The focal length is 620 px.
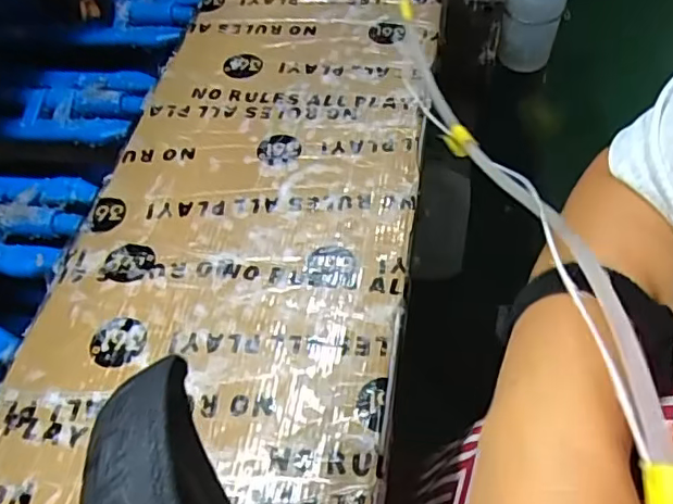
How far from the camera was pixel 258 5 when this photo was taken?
59.8 centimetres

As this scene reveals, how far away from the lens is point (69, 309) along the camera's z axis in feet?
1.367

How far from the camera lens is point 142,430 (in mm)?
181

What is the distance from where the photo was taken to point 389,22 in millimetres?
569

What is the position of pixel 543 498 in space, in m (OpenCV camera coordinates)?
(0.065, 0.077, 0.191)

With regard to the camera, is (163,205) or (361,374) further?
(163,205)

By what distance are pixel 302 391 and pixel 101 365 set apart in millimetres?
126

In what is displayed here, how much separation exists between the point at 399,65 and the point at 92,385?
1.150 feet

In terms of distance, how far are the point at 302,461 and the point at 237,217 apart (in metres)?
0.182

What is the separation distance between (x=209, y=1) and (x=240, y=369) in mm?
397

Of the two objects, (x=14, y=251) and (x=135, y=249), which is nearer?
(x=135, y=249)

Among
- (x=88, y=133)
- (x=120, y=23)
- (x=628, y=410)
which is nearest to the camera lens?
(x=628, y=410)

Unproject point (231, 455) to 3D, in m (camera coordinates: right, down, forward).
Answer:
(-0.058, 0.113, 0.350)

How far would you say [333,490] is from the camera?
0.332 meters

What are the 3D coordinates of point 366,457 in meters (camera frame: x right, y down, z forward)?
(0.017, 0.113, 0.340)

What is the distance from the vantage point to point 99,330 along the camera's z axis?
40.3 cm

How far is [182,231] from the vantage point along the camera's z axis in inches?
17.47

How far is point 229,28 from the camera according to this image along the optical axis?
22.75 inches

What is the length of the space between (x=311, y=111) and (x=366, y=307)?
0.635ft

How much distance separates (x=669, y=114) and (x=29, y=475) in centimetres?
38.0

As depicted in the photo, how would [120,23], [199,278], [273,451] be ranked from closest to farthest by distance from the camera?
[273,451] < [199,278] < [120,23]

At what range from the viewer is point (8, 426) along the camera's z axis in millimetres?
373

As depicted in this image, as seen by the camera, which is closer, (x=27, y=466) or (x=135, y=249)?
(x=27, y=466)
